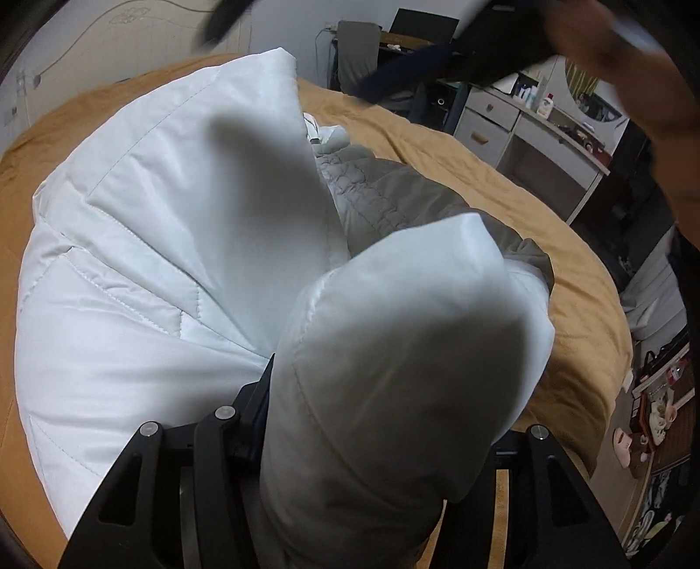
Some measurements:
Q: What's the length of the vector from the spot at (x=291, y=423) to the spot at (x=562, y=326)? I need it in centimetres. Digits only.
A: 38.0
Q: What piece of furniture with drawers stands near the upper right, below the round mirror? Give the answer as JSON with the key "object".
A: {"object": "dressing table"}
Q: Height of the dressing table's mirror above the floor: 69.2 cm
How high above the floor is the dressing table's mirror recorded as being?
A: 69.2 cm
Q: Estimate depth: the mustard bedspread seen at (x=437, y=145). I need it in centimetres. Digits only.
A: 51.0
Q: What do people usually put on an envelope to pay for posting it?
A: A postage stamp
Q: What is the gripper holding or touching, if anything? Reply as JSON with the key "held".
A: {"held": "white padded fabric, possibly a jacket"}
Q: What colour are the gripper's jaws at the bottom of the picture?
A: The gripper's jaws are black.
